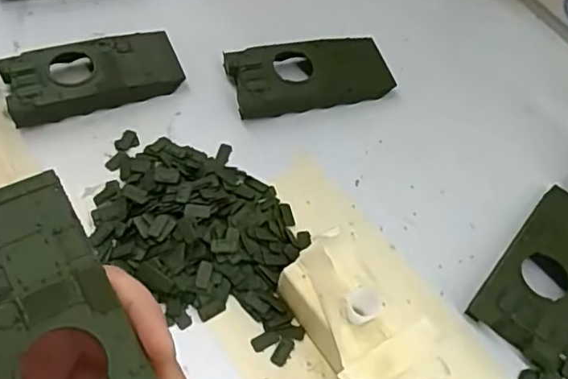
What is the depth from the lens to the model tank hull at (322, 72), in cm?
38.4
